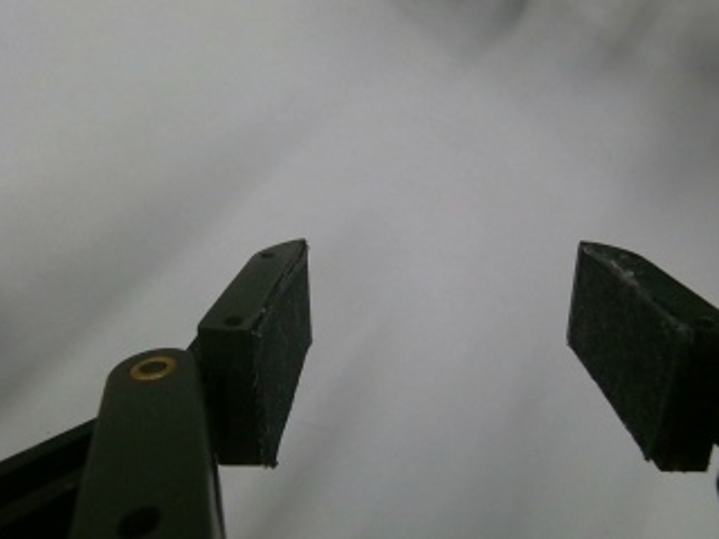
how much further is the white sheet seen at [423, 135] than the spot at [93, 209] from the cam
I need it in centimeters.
4.0 centimetres
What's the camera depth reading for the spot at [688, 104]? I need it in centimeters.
25.8 centimetres
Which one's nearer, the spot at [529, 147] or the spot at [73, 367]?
the spot at [73, 367]
